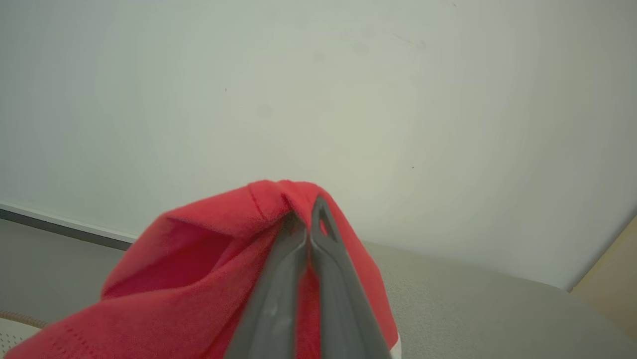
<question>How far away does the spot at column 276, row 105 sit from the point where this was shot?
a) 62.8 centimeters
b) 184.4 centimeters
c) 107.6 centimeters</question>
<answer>a</answer>
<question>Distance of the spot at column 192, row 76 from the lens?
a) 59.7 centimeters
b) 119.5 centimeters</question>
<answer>a</answer>
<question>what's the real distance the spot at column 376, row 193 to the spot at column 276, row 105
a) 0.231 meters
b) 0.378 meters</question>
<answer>b</answer>
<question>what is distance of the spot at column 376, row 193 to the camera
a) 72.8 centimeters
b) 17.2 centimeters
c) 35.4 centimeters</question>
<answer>a</answer>
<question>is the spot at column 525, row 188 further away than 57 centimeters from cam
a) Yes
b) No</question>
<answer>a</answer>
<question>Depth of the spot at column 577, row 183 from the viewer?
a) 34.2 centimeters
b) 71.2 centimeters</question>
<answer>b</answer>
